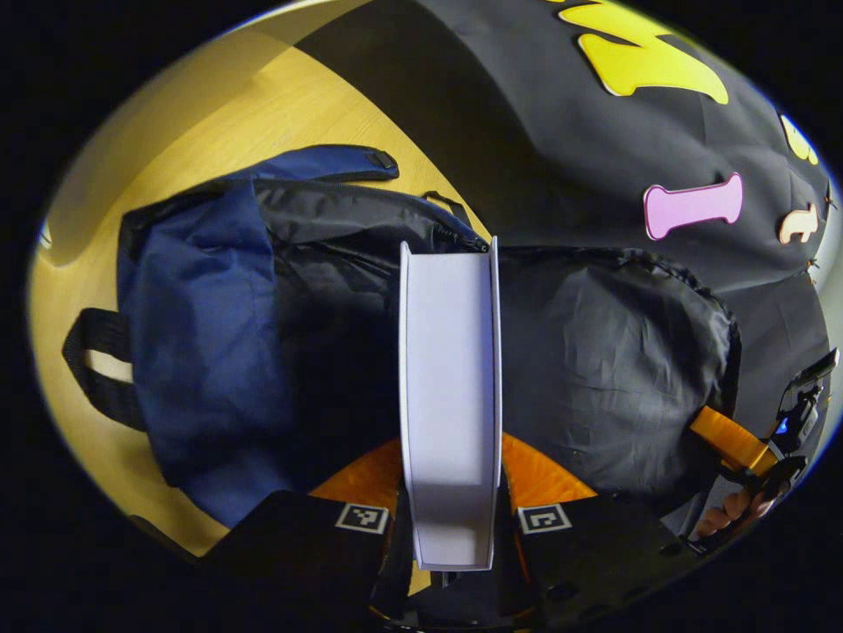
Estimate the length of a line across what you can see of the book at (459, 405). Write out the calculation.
Real size ≈ 3.9 cm
Opposite edges: (399, 406), (501, 405)
Size in pixels = √((501 - 399)² + (406 - 405)²) = 102 px
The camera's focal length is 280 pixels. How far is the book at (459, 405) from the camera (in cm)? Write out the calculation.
Distance from the camera = focal length · real size / size in pixels = 280 · 3.9 / 102 = 10.7 cm
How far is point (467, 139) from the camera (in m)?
0.359
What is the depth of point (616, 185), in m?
0.387
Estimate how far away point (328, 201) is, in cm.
15.8
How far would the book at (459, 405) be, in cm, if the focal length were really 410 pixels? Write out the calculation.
Distance from the camera = focal length · real size / size in pixels = 410 · 3.9 / 102 = 15.7 cm
